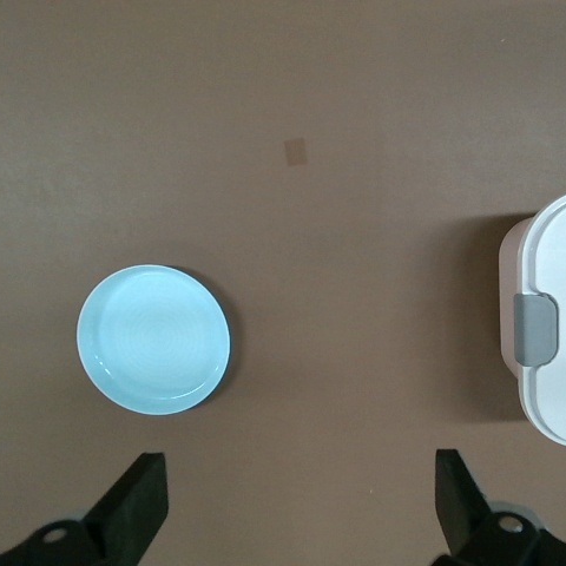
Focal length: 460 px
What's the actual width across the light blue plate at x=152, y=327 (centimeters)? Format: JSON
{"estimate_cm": 18.8}
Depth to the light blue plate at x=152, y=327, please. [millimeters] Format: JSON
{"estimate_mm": 562}
